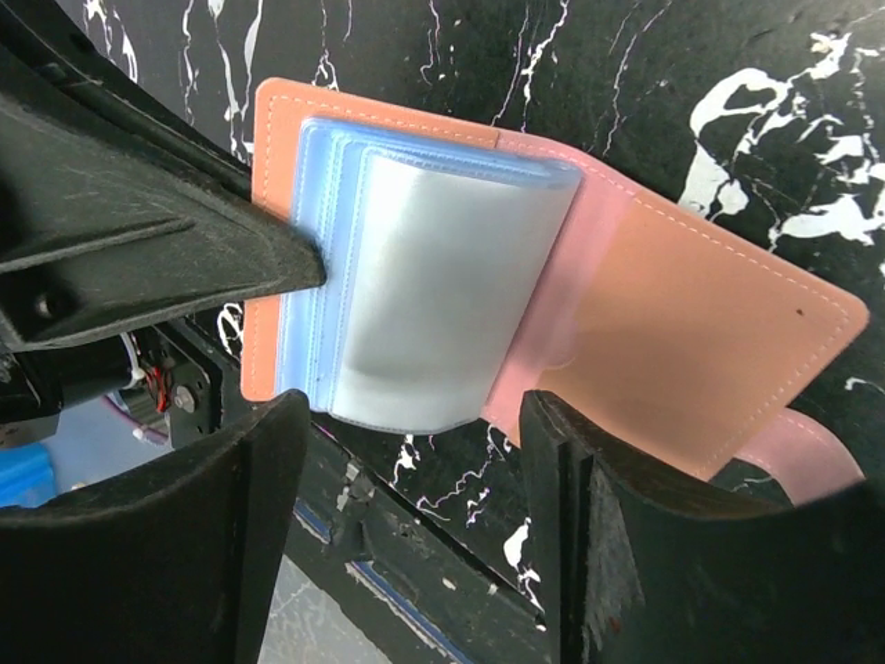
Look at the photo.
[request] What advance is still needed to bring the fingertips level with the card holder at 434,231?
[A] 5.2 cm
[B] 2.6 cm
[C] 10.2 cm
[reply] B
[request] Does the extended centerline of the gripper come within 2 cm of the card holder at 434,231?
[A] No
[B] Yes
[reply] A
